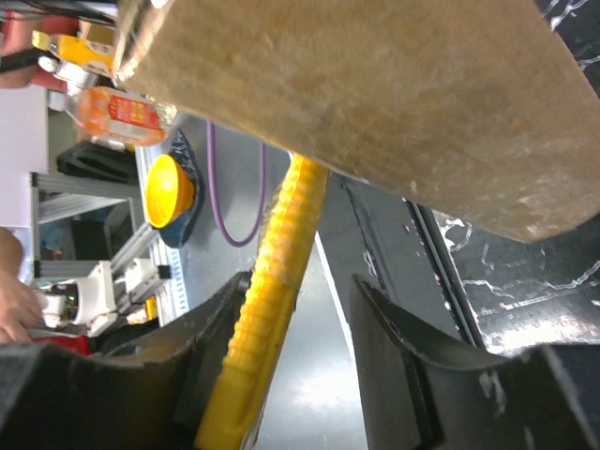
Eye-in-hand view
point <292, 268> distance from viewpoint - 9.0 cm.
farther-by point <178, 124> vs point <226, 300> - 60.8 cm.
depth to point <127, 273> - 88.2 cm.
point <150, 229> distance from viewpoint - 75.5 cm.
